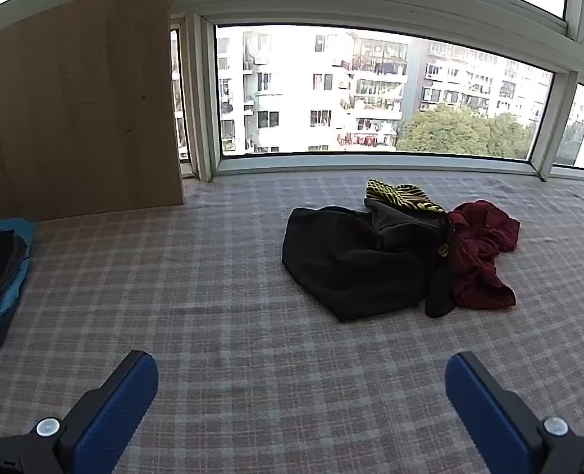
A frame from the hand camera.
what's the real distance the spot at (261, 225) to the pink-grey checked cloth @ (242, 328)
I need it in centimetres. Digits only.
21.1
The spot at (158, 107): less than 100 cm from camera?
Yes
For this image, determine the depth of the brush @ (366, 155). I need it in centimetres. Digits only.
No brush in this image
At which pixel can you see a black garment, and how far away, in centimetres?
(355, 261), 46.3 cm
